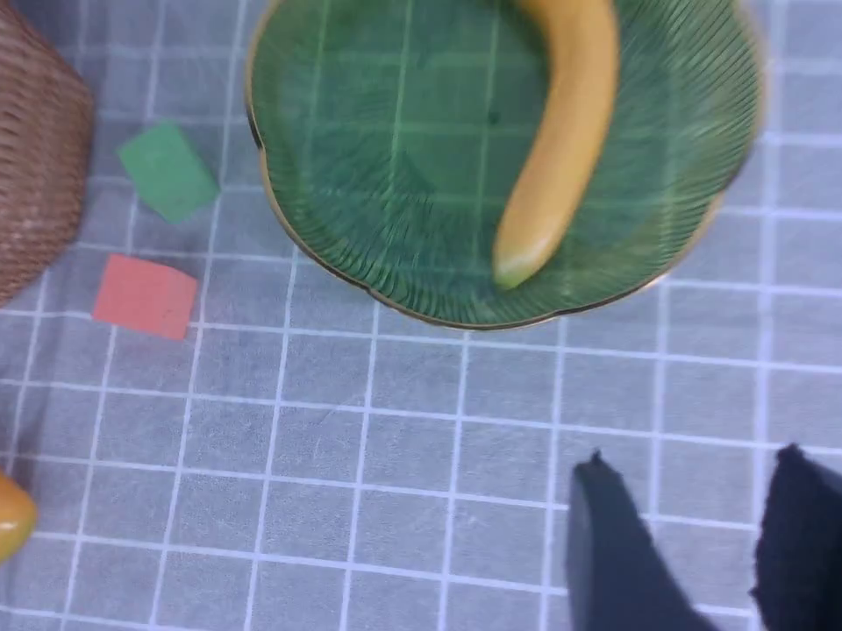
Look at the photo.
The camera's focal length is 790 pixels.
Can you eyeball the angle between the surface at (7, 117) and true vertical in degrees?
3
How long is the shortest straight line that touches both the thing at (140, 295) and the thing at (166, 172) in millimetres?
30
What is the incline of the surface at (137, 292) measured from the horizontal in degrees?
4
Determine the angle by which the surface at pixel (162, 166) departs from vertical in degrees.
88
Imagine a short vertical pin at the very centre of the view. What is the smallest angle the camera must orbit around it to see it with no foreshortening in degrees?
77
